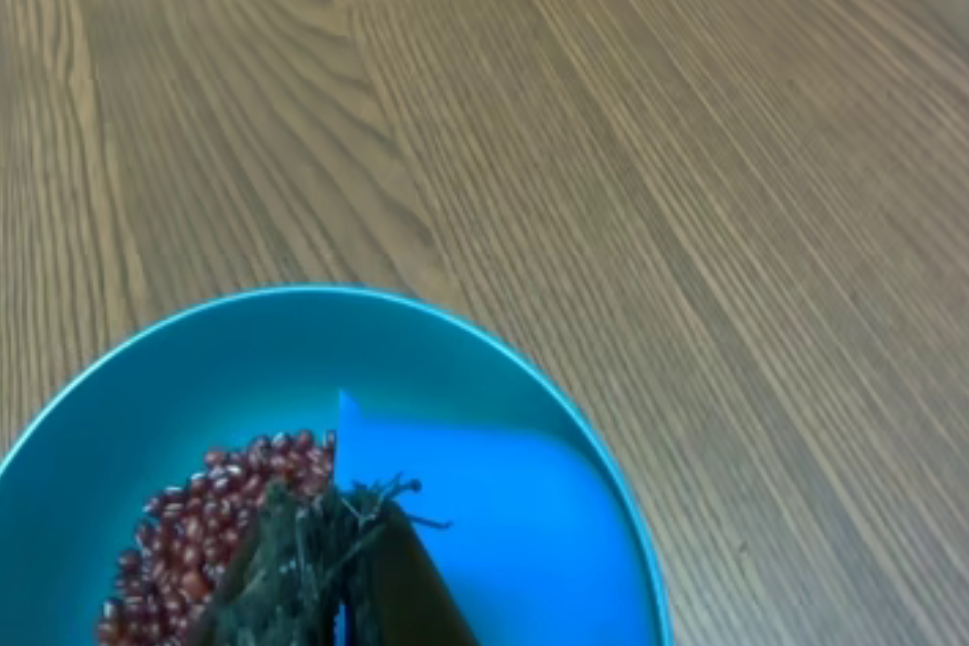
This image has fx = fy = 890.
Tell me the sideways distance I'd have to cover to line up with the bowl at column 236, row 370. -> Left 3.5cm
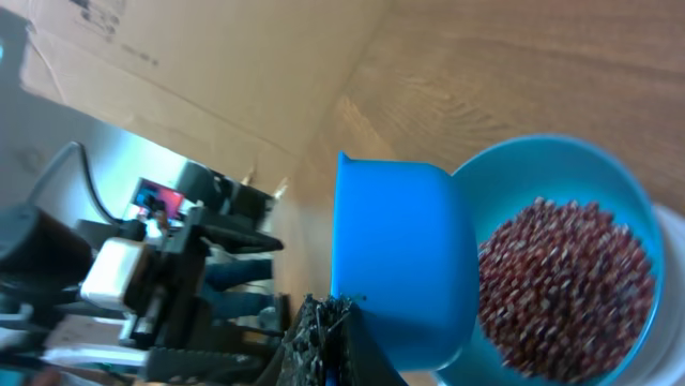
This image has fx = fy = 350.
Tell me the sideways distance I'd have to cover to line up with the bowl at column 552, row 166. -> Right 14.4cm
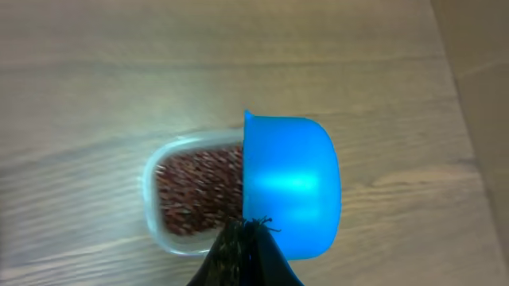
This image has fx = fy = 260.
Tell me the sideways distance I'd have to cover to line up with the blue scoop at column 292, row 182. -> Right 1.7cm
